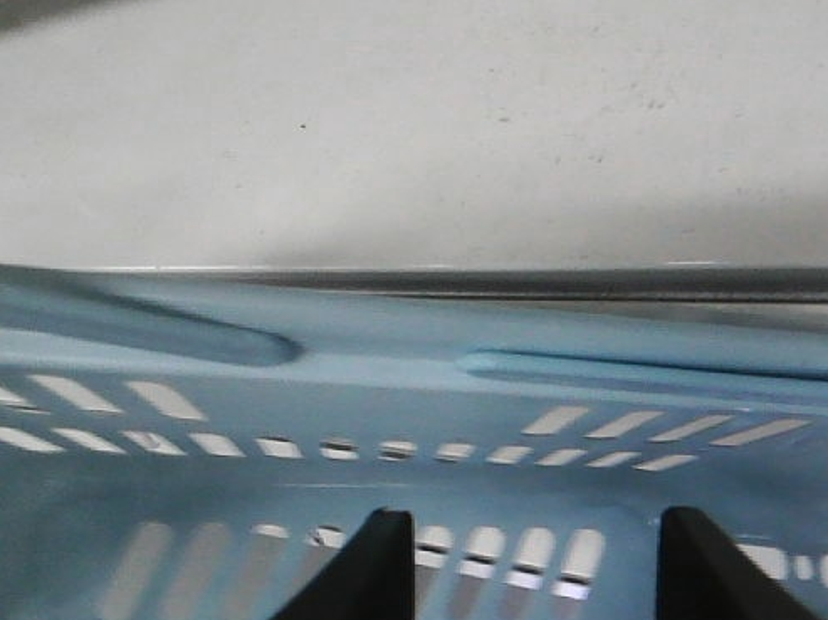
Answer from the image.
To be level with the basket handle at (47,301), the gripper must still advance 3 cm.
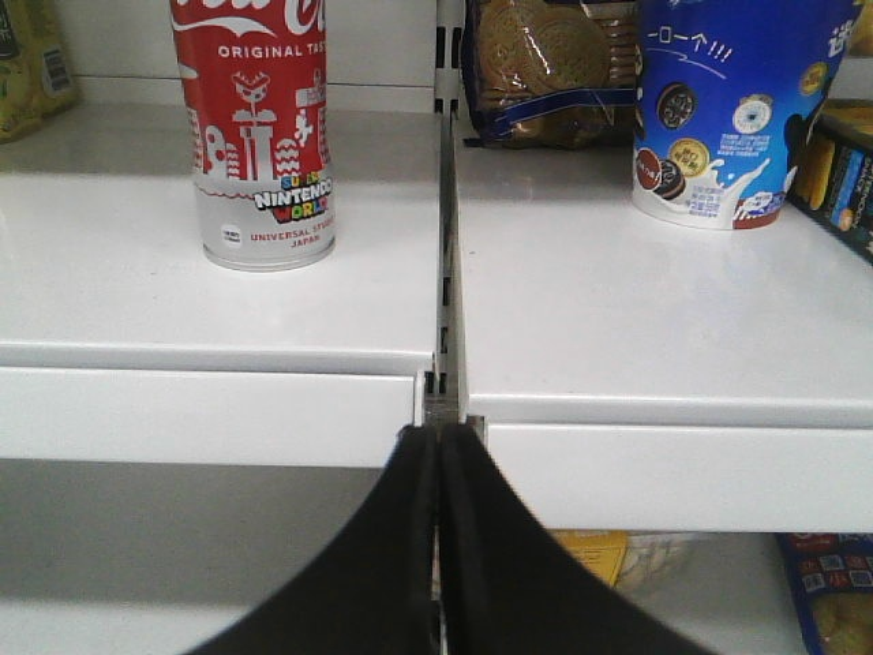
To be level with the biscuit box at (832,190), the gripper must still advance 19 cm.
